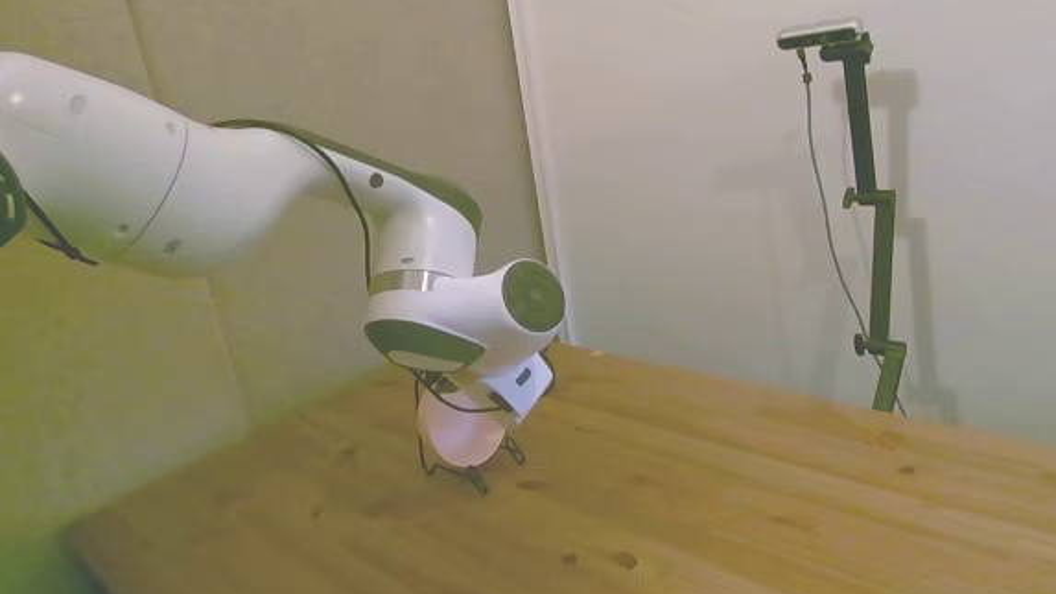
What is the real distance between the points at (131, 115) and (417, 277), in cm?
26.0
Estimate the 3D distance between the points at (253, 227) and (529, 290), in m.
0.238
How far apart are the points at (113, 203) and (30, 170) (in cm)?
4.4
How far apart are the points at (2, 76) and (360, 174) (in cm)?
25.5
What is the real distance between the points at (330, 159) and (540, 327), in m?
0.228
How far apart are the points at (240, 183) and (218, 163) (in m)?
0.019
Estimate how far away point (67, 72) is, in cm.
43.1
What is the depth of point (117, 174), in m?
0.434
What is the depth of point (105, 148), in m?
0.429
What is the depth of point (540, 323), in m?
0.647
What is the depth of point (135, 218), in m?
0.448
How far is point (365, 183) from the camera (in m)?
0.628
